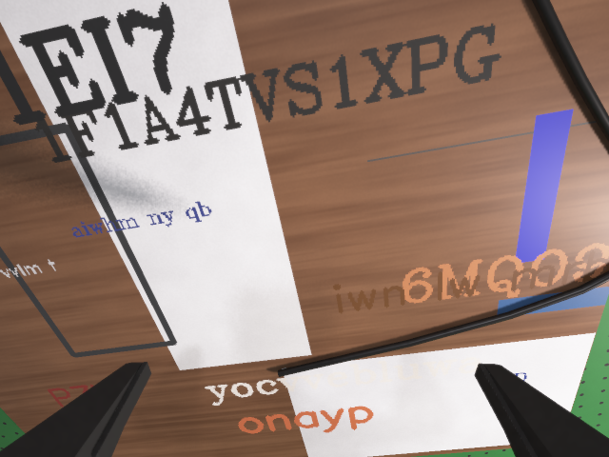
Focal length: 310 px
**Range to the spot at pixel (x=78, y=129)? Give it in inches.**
Approximately 4.4 inches.

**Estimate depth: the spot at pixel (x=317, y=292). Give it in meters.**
It's 0.145 meters away.

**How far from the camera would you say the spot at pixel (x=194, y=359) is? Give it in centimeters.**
Looks like 16.6 centimeters.

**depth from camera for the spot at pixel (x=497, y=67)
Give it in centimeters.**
Estimated at 10.3 centimeters.

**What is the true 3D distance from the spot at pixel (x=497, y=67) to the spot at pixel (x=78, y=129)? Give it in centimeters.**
About 14.9 centimeters apart.

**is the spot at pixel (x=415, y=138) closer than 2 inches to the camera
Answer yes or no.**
no

